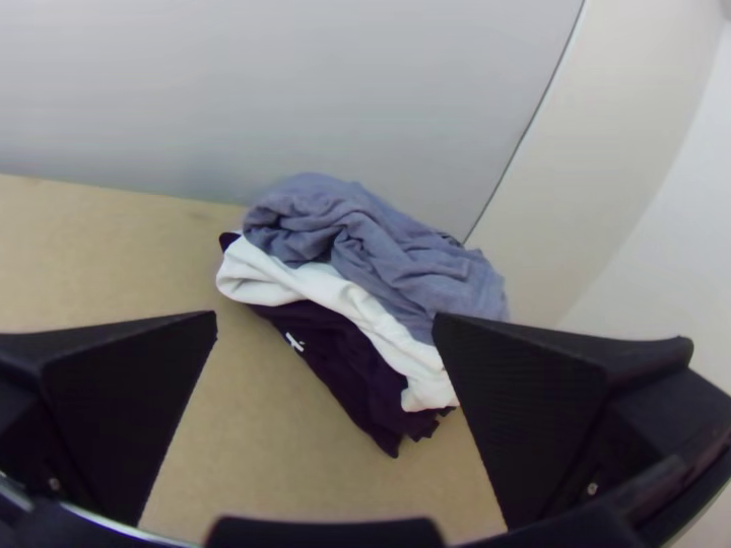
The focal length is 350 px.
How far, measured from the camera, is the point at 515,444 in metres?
0.068

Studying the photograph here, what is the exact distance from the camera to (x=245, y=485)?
24.3 cm

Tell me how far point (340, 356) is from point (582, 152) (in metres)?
0.830

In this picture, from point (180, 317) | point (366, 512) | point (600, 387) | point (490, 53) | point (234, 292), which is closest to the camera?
point (600, 387)

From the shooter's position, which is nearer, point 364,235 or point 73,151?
point 364,235

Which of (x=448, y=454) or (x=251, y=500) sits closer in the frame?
(x=251, y=500)

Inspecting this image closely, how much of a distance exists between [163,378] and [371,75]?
0.532 m

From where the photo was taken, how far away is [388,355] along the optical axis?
0.294 metres

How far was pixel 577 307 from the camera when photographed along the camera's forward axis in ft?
4.710

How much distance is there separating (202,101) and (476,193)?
1.919 feet

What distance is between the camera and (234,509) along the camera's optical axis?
0.223 m

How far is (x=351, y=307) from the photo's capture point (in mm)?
303

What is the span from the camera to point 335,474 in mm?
282

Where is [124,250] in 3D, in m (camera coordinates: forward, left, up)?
(0.354, 0.294, 0.022)

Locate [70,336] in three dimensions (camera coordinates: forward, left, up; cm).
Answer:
(4.9, 5.6, -1.4)

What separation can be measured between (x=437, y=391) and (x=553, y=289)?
1.183 m

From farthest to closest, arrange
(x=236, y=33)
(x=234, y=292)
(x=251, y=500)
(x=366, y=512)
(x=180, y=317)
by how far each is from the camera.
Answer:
(x=236, y=33) → (x=234, y=292) → (x=366, y=512) → (x=251, y=500) → (x=180, y=317)

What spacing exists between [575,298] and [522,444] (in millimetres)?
1635

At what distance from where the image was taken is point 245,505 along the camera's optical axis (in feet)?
0.752

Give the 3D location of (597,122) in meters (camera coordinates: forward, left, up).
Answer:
(0.693, -0.616, 0.363)

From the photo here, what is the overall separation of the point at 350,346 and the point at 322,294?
60 millimetres

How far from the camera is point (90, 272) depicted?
31.0cm

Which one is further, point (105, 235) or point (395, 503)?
point (105, 235)
